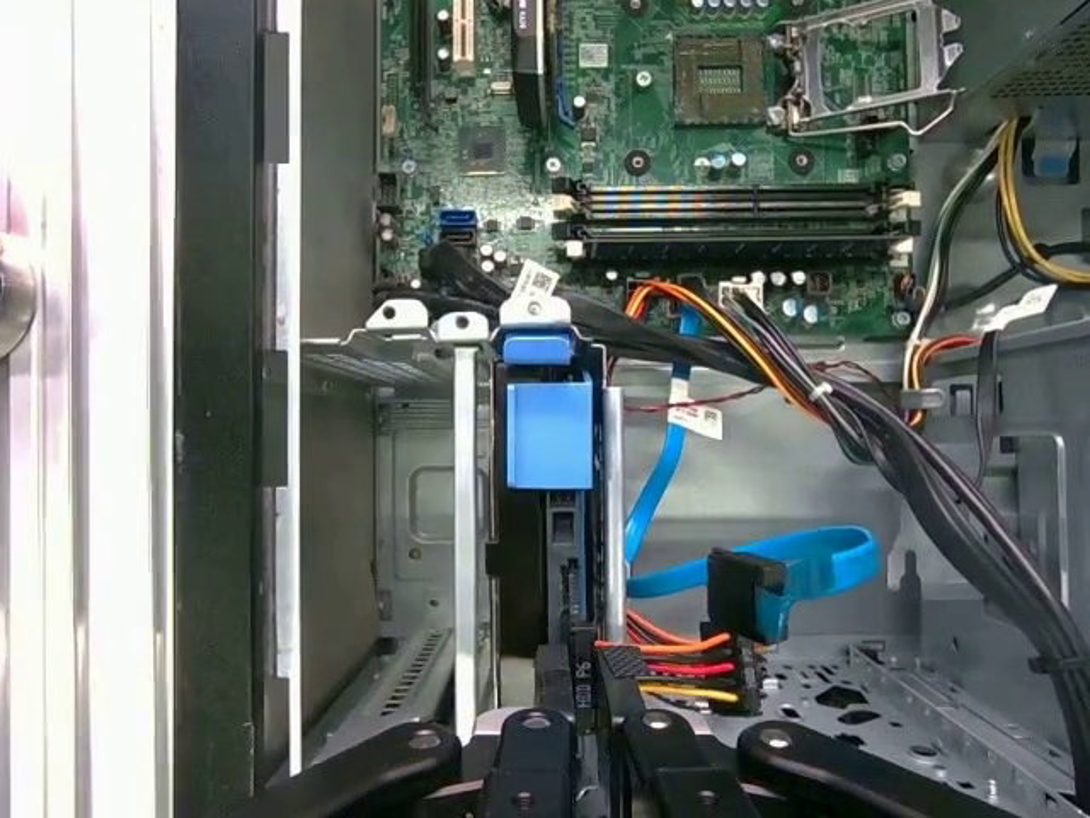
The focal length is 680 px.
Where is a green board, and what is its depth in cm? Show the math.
Position in the image: (615, 50)
Edges: (382, 163), (910, 169)
Size in pixels = √((910 - 382)² + (169 - 163)²) = 528 px
Actual size ≈ 24.1 cm
Depth = focal length × actual size / size in pixels = 680 × 24.1 / 528 = 31.0 cm
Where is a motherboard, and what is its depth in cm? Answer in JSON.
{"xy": [610, 144], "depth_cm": 30.9}
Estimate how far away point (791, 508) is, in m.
0.321
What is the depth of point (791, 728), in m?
0.111
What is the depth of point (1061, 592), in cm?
21.6
